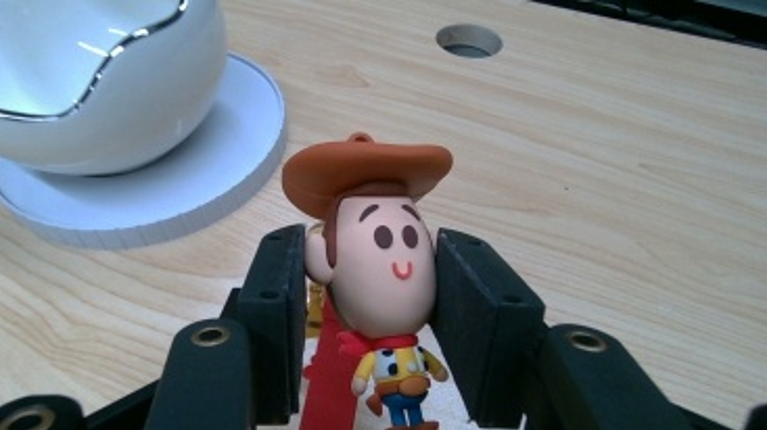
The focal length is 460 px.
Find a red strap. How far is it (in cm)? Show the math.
Position in the image: (324, 428)
Opposite edges: (307, 400), (356, 408)
Apparent size = √((356 - 307)² + (408 - 400)²) = 50 px
True size ≈ 1.8 cm
Depth = focal length · true size / apparent size = 460 · 1.8 / 50 = 16.6 cm
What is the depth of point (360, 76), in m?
0.31
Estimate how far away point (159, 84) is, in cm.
18.9
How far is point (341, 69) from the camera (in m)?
0.32
